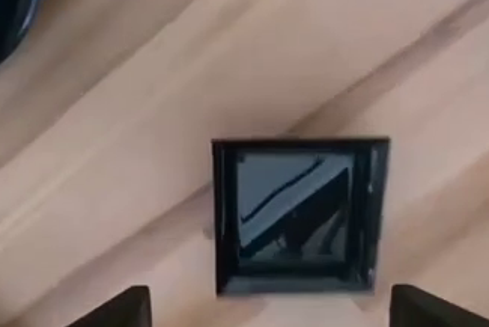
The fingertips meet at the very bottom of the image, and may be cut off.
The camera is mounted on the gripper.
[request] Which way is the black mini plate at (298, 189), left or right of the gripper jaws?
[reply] right
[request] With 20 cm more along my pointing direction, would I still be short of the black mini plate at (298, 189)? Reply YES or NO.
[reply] NO
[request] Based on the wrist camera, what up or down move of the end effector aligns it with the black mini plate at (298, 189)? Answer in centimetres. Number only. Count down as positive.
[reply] -0.6
